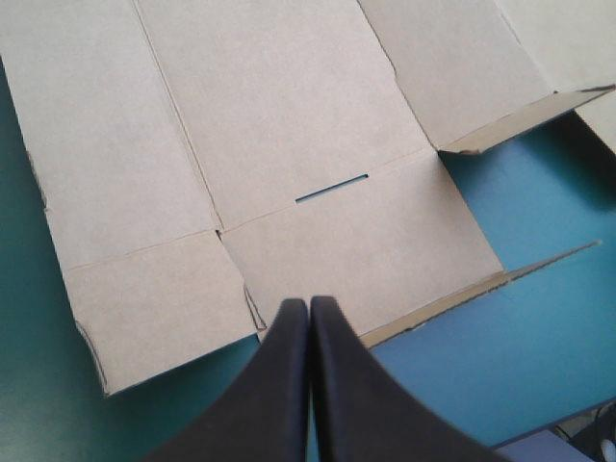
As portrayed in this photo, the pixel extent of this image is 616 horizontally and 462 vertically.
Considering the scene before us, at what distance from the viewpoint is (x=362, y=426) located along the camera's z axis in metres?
0.065

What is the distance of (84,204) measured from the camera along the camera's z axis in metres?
0.302

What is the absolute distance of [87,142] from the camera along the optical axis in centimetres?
32.3

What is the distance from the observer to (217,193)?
1.080 ft

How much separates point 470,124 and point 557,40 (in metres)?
0.118

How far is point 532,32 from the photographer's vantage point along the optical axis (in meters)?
0.399

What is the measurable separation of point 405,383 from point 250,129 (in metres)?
0.203

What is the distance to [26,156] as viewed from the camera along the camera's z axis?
1.035 ft

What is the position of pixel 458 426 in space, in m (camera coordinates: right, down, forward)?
(0.098, 0.140, 0.306)

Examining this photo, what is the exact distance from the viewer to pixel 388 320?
323 mm

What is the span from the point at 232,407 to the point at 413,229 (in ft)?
0.939

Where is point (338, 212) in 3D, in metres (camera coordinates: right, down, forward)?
(0.024, 0.004, 0.338)

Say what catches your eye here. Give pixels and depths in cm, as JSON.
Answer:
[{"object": "box", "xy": [279, 107], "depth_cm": 35.2}]

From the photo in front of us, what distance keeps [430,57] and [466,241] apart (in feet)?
0.487

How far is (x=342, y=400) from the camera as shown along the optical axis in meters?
0.073
